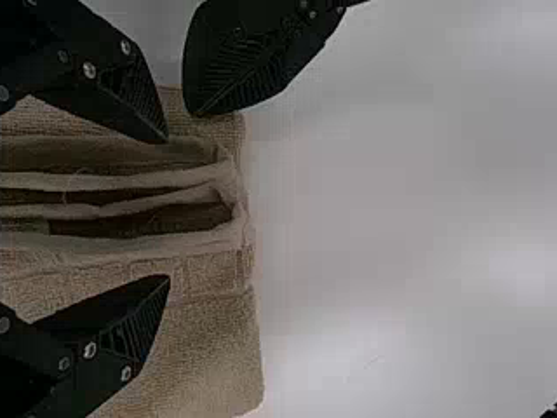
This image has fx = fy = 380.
Report the depth value at the surface at [437, 185]. (in inches) Digits only.
14.1
Which is closer: the surface at [181, 39], the surface at [89, 93]?
surface at [89, 93]
In this picture, how far from the camera is the towel at [202, 338] (inches)? Digits only.
9.0
